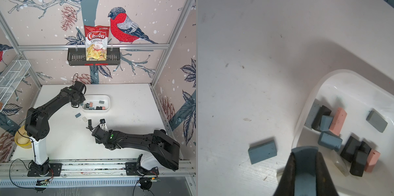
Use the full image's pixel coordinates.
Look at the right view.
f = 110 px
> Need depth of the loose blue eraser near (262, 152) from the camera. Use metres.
The camera is 0.196 m from the loose blue eraser near (262, 152).
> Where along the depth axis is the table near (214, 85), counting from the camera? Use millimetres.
It's roughly 191 mm from the lens.
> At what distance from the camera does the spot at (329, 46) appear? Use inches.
Close to 8.5 in.
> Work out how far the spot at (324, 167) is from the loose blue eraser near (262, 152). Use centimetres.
14.9 cm or so.
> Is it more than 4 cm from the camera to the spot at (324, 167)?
yes
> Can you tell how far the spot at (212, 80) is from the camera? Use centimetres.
Estimated at 19.0 cm.
